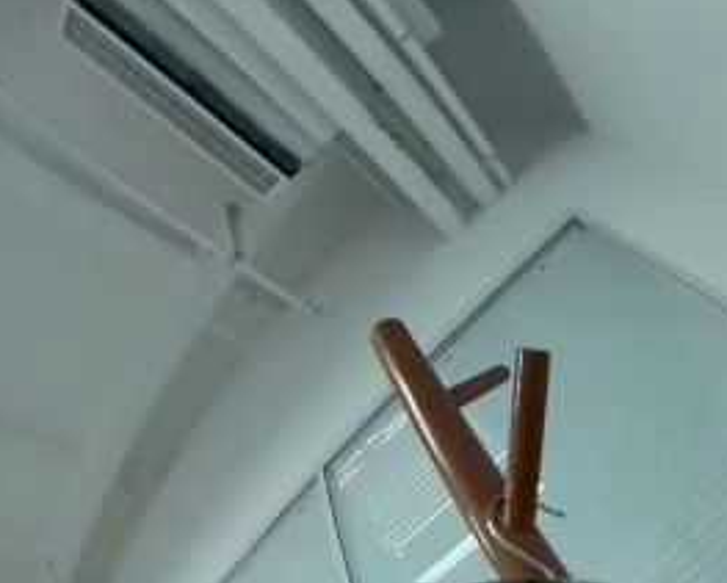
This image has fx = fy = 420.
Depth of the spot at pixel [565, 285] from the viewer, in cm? 94.0 cm.
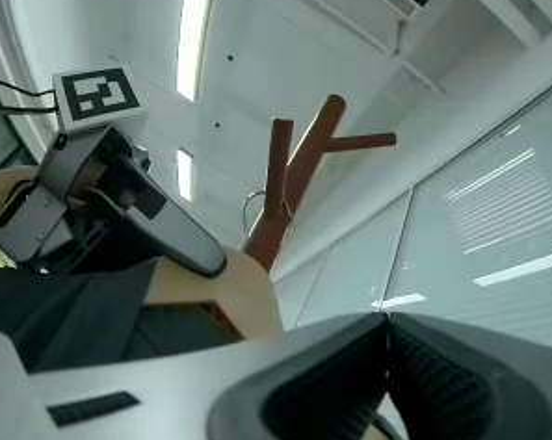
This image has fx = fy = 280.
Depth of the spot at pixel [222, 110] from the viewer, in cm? 246.3 cm.
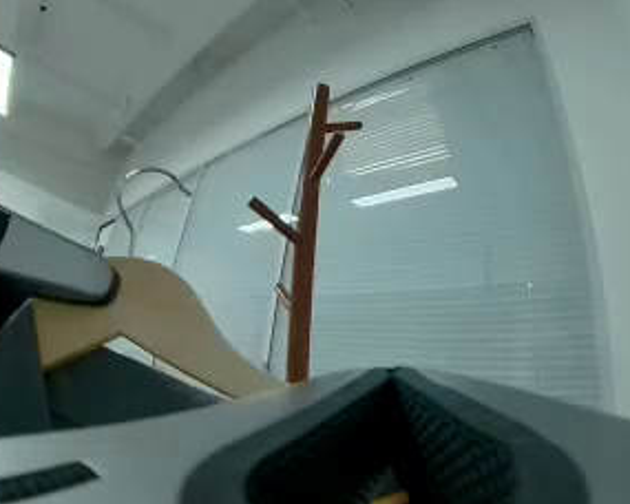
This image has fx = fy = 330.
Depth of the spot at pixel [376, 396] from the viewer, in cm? 10.0 cm.
